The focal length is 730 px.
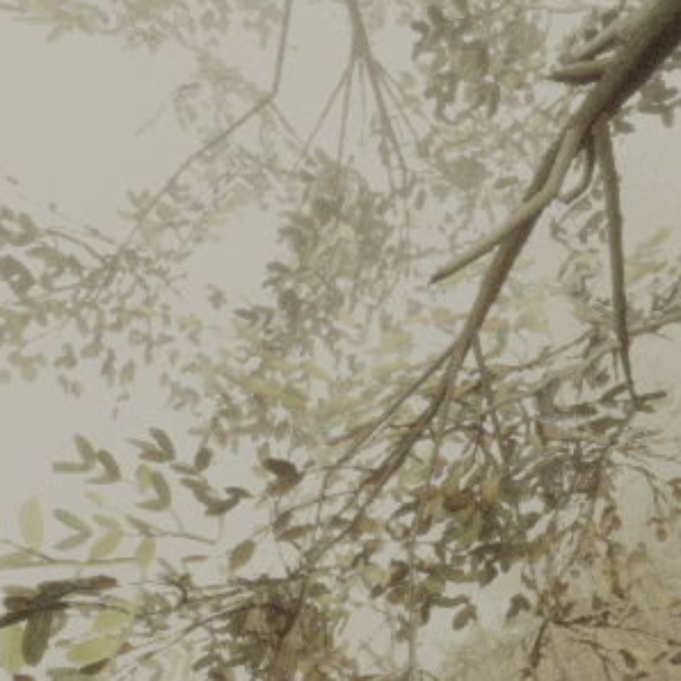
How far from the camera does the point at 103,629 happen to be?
268 cm

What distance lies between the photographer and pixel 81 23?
18.8ft

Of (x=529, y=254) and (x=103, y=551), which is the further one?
(x=529, y=254)

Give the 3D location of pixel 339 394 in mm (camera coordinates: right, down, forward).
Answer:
(29, 332, 4295)

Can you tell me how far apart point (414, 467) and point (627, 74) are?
106 inches

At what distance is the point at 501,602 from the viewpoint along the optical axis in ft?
79.1

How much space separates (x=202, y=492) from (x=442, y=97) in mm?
2869

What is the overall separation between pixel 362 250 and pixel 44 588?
452 cm

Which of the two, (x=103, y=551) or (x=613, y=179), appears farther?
(x=103, y=551)

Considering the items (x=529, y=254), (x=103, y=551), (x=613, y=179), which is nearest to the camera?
(x=613, y=179)

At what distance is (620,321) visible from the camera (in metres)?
3.04

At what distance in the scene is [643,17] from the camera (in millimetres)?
2521

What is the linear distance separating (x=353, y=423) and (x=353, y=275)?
2294 millimetres

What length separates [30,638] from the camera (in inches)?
99.2

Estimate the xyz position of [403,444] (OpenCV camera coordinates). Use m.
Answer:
(0.33, 0.51, 3.49)

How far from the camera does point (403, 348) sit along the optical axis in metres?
4.00

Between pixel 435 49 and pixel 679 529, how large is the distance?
8632mm

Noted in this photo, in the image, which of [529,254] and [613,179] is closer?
[613,179]

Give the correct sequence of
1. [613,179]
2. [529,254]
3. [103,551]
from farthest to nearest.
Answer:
[529,254]
[103,551]
[613,179]

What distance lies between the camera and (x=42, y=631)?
2561 millimetres

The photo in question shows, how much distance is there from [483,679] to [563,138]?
7903 millimetres

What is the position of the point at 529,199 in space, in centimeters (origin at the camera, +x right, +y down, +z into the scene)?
(79, -56, 296)

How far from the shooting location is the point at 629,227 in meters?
32.2
